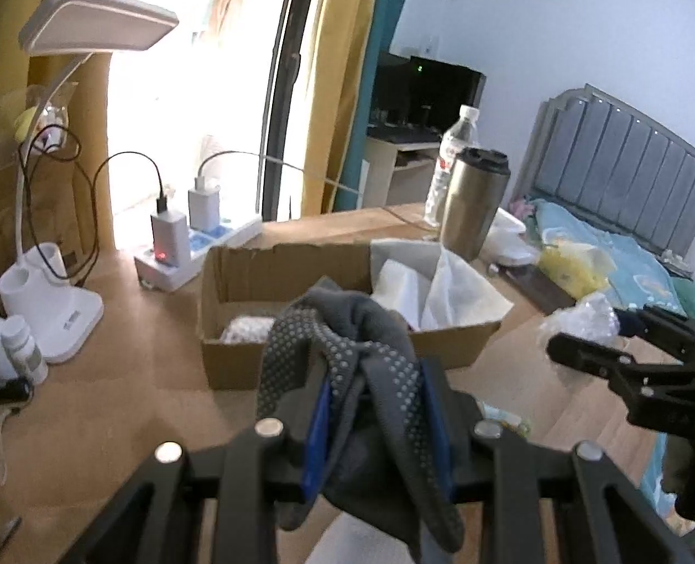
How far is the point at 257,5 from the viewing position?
1146mm

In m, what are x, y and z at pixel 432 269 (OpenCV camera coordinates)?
(0.090, -0.013, 0.350)

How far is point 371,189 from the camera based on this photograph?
138.9 centimetres

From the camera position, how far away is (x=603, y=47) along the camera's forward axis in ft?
4.20

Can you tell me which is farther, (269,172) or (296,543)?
(269,172)

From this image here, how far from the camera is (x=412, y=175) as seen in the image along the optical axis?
1.60m

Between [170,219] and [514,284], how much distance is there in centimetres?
46.8

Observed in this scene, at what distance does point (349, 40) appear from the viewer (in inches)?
32.67

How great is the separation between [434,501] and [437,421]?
2.8 cm

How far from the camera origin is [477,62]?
1.70 m

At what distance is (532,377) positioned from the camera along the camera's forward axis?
1.041 ft

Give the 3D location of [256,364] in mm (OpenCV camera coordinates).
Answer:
(-68, 61, 242)

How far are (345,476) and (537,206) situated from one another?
2002 mm

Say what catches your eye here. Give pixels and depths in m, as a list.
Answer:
- grey dotted sock (362, 367): 0.106 m

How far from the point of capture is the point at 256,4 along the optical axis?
1.14m

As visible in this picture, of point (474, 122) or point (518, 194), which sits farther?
point (518, 194)

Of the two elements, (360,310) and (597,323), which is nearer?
(360,310)

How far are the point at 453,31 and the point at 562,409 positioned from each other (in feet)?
7.36
